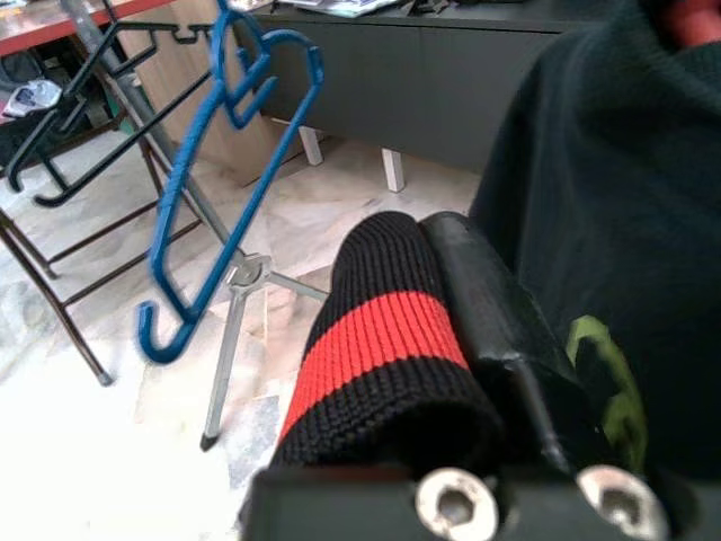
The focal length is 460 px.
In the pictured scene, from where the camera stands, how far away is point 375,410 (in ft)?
0.221

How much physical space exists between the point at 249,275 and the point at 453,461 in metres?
0.793

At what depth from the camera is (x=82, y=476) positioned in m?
0.921

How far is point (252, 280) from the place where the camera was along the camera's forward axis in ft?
2.761

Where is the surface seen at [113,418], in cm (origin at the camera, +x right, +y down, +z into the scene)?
(-54.5, 34.9, 100.8)

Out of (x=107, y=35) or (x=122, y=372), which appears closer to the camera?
(x=107, y=35)

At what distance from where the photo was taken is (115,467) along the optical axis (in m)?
0.923

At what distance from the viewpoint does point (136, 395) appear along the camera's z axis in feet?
3.421

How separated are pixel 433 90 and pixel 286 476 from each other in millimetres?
1017

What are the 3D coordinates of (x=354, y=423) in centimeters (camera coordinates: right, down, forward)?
(-0.1, 2.4, 6.7)

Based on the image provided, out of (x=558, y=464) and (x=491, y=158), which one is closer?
(x=558, y=464)

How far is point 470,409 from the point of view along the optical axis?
0.225 feet

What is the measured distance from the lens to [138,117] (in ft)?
2.034

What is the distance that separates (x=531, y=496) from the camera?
5.4 cm

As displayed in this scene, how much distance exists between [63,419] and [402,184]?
3.523ft

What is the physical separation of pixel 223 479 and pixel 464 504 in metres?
0.929

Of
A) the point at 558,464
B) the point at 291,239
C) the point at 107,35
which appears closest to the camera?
the point at 558,464

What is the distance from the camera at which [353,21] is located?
40.21 inches

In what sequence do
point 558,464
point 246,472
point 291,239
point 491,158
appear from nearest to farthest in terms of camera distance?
point 558,464
point 491,158
point 246,472
point 291,239

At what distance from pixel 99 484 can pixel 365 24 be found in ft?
3.638

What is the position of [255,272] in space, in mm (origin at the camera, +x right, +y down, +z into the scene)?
(-190, 19, 842)

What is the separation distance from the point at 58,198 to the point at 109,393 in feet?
2.622
